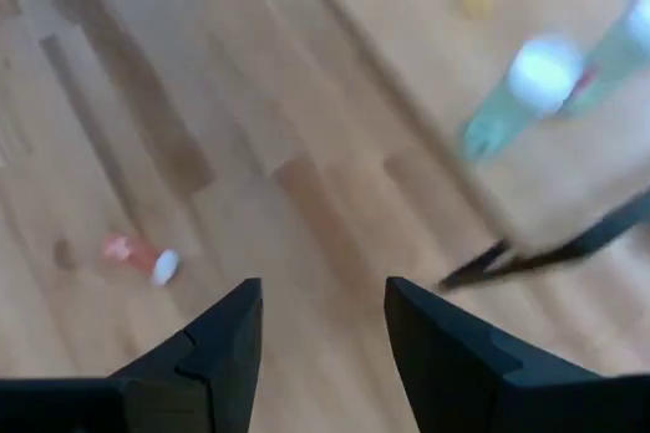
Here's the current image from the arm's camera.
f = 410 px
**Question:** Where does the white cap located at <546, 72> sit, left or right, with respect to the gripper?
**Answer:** From what I can see, right.

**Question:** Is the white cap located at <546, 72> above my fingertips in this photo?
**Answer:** Yes.

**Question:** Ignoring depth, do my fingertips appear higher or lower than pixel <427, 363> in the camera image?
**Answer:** The fingertips are higher in the camera image.

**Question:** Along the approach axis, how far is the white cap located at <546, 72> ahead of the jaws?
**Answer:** 7.6 cm in the pointing direction.

